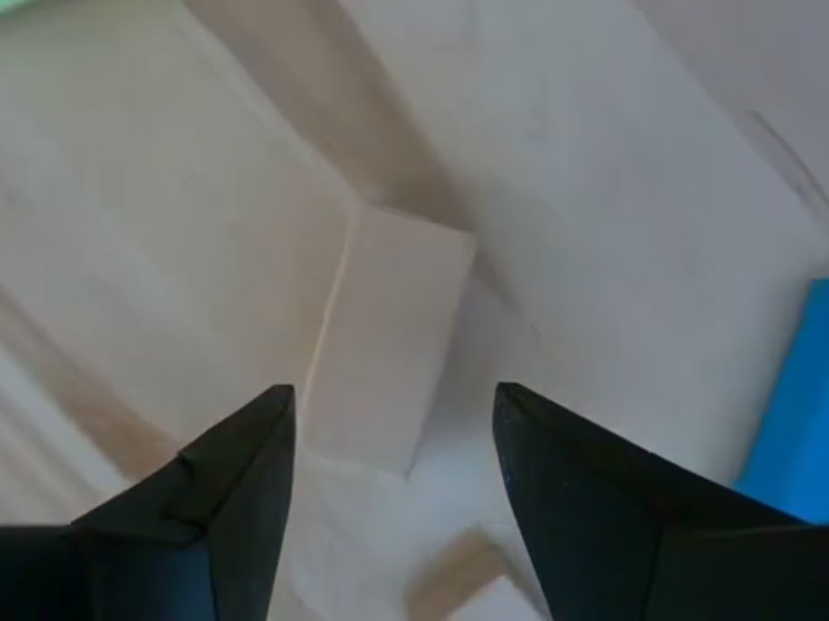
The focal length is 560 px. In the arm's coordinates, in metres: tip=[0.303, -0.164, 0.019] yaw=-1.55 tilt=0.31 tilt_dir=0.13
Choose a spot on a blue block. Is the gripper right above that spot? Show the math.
Blue block: at (824, 456)
Going straight down, the gripper lands at: (396, 385)
Error right in the picture ≈ 0.100 m
Error up in the picture ≈ -0.016 m
Picture right, in the arm's axes = (cos(yaw), sin(yaw)) = (cos(-1.55), sin(-1.55)) = (0.021, -1.000)
Picture up, in the arm's axes = (-sin(yaw), cos(yaw)) = (1.000, 0.021)
Move = error right × picture right + error up × picture up = 0.100 × (0.021, -1.000) + (-0.016) × (1.000, 0.021) = (-0.014, -0.100) m
Target = tip + move = (0.303, -0.164) + (-0.014, -0.100) = (0.289, -0.264) m
Distance to move = √((-0.014)² + (-0.100)²) = 0.101 m
Lined up (within 0.02 m)? 0.101 ≥ 0.02, so no
